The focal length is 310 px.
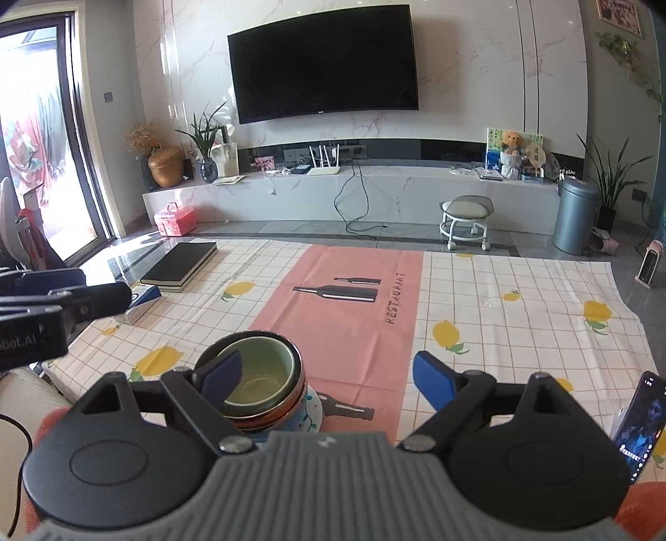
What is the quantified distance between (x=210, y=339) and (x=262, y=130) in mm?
1933

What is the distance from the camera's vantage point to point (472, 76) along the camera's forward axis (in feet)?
4.772

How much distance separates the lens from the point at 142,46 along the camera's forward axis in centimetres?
180.5

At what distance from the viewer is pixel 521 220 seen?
1.618m

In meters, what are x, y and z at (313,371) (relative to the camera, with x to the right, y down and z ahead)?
(-0.023, 0.140, 0.466)

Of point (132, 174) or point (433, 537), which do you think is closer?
point (433, 537)

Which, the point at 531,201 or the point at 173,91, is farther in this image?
the point at 173,91

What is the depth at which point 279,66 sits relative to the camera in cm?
165.5

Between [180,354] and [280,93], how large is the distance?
1846 mm

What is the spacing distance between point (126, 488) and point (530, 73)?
7.339ft

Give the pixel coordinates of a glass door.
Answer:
(38, 167)

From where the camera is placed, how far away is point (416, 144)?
183.4cm

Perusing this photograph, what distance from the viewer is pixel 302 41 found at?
152.3 centimetres

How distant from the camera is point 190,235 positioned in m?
2.138

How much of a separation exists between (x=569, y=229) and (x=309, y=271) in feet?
5.133

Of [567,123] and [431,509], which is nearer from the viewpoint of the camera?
[431,509]

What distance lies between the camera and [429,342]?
1.605ft

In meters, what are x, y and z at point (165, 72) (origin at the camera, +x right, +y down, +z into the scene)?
(-1.359, -1.736, 1.910)
